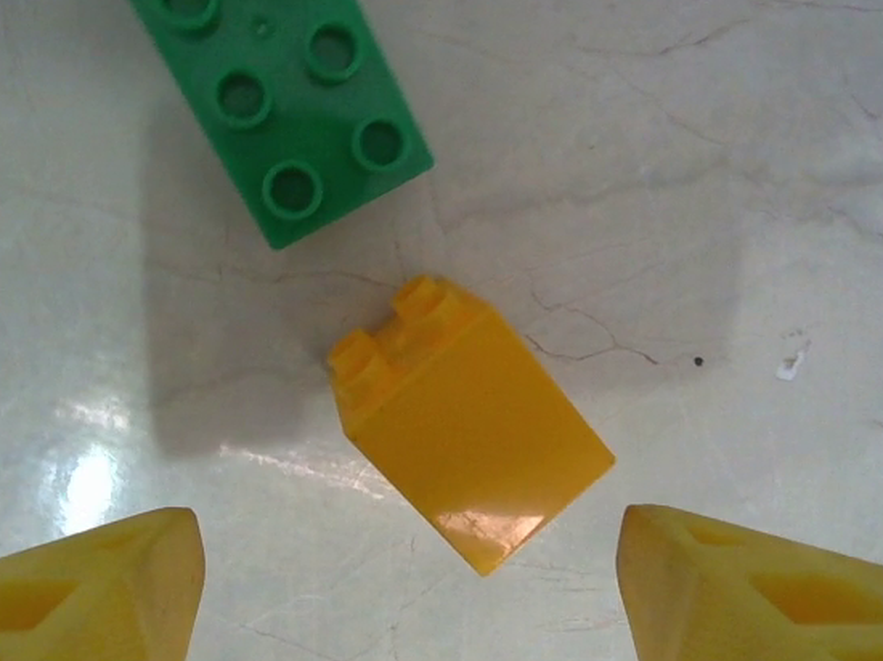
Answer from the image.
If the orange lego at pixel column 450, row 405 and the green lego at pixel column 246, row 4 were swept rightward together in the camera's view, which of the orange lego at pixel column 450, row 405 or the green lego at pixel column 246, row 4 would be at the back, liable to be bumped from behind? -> the green lego
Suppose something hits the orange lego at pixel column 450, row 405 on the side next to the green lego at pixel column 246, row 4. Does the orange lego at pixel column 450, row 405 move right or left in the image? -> right
